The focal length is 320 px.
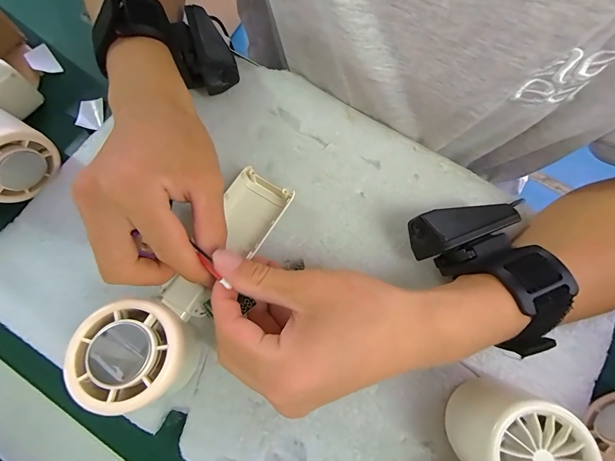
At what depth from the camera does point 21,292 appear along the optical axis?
0.22m

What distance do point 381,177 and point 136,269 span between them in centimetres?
18.2

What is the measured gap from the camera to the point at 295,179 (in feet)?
0.82

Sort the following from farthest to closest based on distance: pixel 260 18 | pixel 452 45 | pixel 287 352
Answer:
pixel 260 18 > pixel 452 45 > pixel 287 352

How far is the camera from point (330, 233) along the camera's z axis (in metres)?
0.24

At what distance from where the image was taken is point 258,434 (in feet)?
0.66

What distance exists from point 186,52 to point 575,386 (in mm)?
361

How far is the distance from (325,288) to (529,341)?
11.8 centimetres

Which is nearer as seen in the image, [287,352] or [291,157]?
[287,352]

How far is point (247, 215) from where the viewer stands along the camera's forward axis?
235mm

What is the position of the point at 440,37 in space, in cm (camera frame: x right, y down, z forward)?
(7.5, -10.9, 17.8)

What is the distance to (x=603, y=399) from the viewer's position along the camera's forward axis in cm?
21.1

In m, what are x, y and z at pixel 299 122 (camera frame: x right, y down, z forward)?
(-0.007, -0.089, 0.261)

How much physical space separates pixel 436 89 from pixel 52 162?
0.932 ft

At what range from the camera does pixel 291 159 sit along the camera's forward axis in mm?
254

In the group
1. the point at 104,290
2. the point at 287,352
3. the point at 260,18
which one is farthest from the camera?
the point at 260,18

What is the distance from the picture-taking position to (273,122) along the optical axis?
0.862 ft

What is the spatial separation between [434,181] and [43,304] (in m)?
0.30

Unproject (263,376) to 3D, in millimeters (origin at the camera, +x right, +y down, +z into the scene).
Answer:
(-20, 66, 143)

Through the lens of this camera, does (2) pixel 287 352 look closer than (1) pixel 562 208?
Yes

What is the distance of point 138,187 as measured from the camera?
152 mm

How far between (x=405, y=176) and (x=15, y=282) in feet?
0.96
